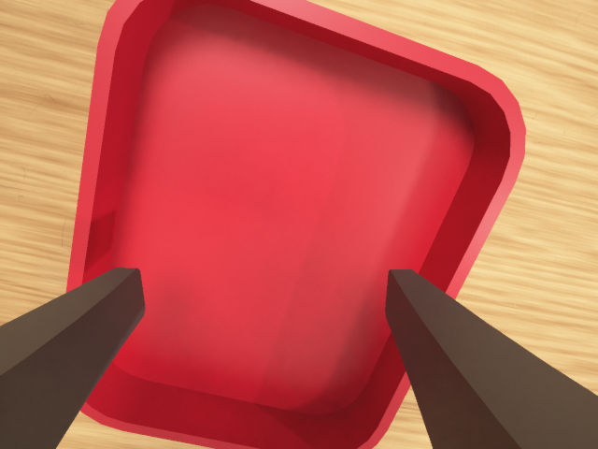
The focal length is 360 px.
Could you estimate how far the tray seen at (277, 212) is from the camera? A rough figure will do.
140 millimeters
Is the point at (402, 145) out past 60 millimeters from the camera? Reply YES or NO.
YES
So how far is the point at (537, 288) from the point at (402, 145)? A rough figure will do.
92 millimeters
